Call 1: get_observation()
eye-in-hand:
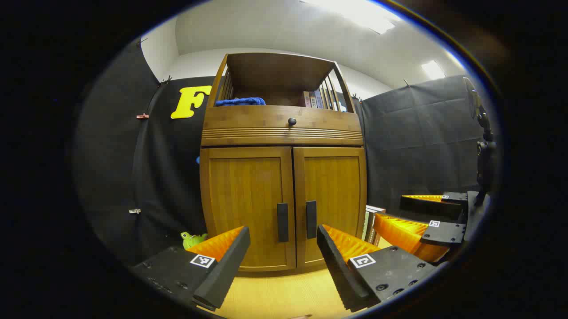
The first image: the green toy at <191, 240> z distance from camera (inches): 17.2
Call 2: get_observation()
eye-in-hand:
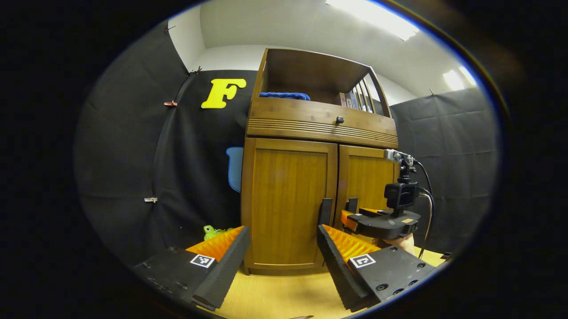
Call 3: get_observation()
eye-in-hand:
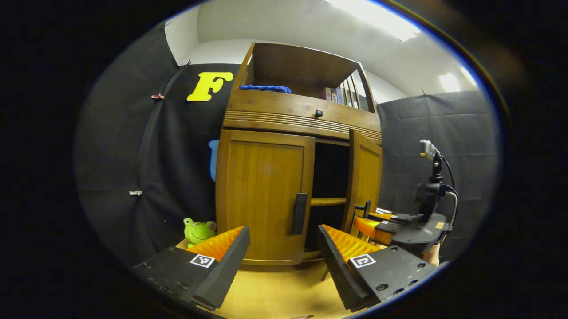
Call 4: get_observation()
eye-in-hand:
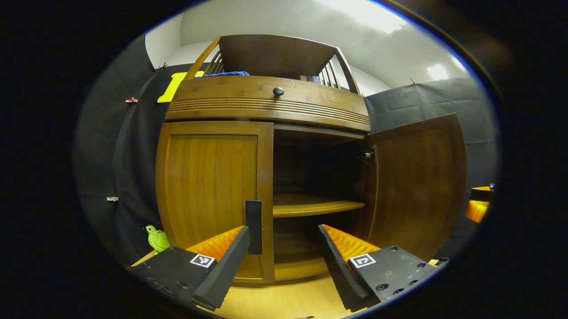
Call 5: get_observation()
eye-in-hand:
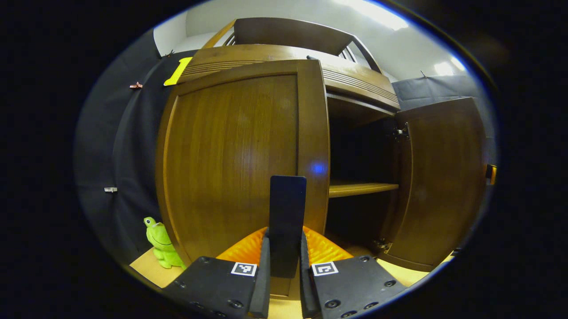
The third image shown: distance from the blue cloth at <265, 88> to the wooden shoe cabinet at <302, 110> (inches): 7.2
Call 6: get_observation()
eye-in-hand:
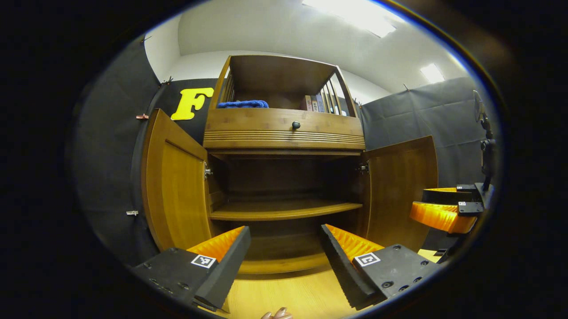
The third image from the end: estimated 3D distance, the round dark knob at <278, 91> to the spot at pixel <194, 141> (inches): 9.2
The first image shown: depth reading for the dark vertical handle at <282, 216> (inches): 14.8
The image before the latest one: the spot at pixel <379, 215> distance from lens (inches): 13.4
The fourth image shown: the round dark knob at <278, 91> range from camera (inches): 11.9
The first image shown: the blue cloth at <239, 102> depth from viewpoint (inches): 18.8
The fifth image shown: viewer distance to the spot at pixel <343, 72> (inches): 10.1
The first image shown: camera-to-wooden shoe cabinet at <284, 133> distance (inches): 17.1
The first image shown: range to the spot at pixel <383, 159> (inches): 42.0
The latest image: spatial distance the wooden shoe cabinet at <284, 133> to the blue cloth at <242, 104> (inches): 8.5
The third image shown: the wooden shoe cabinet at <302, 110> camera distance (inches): 16.7
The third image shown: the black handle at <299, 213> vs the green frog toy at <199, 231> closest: black handle
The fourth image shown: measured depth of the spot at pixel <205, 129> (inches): 10.8
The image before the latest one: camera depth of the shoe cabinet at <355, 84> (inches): 10.1
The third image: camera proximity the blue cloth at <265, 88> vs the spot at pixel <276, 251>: spot at pixel <276, 251>
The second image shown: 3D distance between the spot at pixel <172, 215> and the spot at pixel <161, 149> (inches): 19.4
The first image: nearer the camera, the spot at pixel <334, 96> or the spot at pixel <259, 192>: spot at pixel <259, 192>
